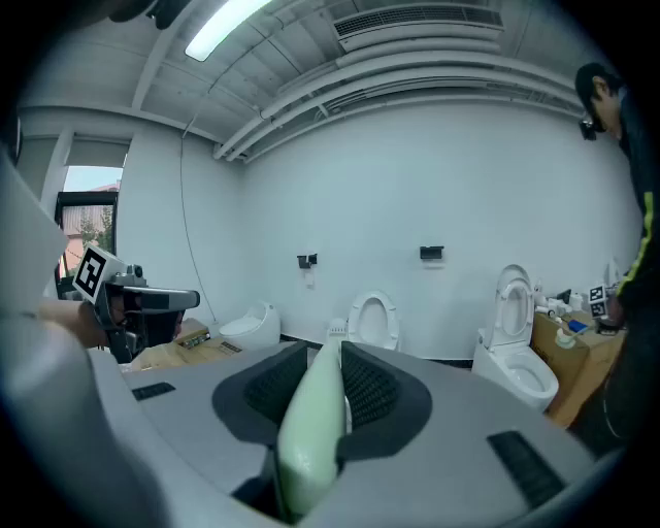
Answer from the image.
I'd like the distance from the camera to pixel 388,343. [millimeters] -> 960
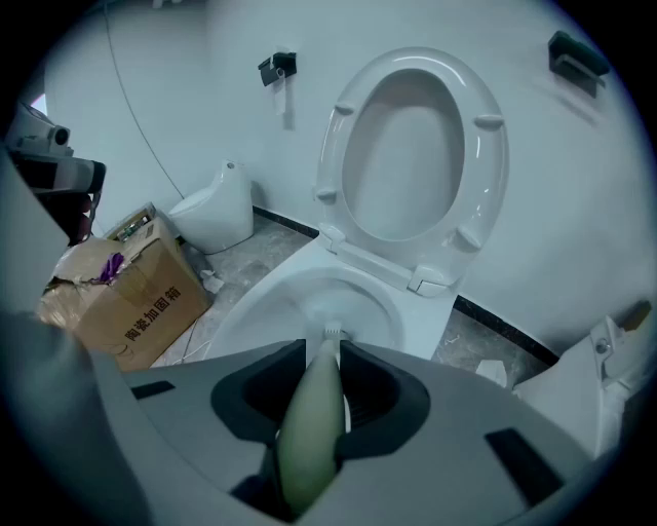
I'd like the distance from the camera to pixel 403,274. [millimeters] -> 285
